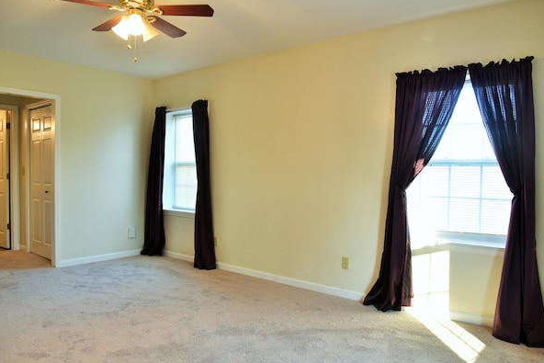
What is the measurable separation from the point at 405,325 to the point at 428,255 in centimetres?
63

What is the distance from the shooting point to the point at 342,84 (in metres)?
3.54

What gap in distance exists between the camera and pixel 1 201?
5.75 metres

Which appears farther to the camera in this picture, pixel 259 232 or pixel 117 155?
pixel 117 155

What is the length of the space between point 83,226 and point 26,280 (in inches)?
38.4

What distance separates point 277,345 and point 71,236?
343 cm

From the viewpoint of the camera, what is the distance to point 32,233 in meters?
5.34

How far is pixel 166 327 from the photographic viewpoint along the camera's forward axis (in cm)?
283

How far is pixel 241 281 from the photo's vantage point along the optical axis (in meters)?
4.01

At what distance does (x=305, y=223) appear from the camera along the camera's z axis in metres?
3.81

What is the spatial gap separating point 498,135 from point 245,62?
279 centimetres

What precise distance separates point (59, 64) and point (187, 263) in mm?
2966

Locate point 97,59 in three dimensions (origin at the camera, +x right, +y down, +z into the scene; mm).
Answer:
(-2097, -1475, 4439)

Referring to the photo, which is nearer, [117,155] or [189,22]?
[189,22]

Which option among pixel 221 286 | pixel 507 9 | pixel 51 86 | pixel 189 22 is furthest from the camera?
pixel 51 86

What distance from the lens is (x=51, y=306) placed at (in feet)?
10.7

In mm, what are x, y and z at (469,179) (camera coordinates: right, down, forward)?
(1626, -15, 2963)

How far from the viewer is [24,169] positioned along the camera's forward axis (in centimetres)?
553

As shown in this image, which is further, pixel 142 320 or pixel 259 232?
pixel 259 232

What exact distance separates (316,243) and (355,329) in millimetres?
1063

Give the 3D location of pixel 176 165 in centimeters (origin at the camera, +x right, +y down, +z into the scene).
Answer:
(-136, -23, 527)

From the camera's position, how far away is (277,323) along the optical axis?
292cm

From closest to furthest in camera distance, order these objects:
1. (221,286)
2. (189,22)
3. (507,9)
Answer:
(507,9), (189,22), (221,286)
